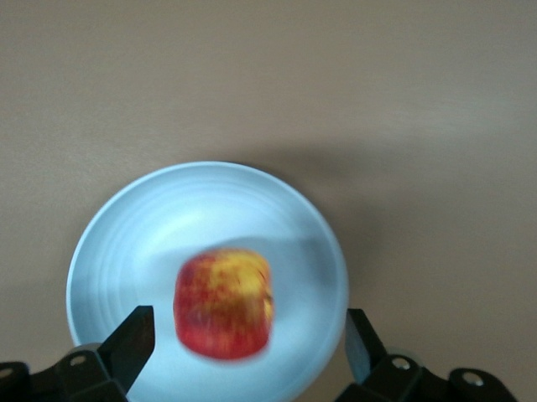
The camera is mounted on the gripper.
For the blue plate at pixel (126, 243) to end up at the apple at pixel (223, 301), does it shift right or left?
right
Does the apple at pixel (223, 301) have a width above 20 cm? Return a boolean.
false
